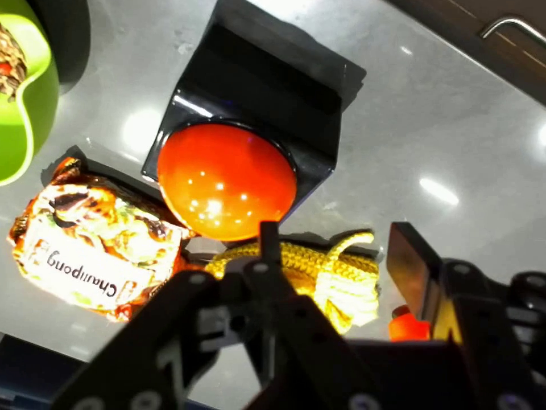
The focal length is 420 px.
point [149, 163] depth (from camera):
0.282 metres
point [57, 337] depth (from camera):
0.804 metres
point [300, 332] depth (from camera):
0.090 metres
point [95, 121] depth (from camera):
0.363 metres
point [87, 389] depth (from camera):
0.079 metres
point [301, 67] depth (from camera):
0.292 metres
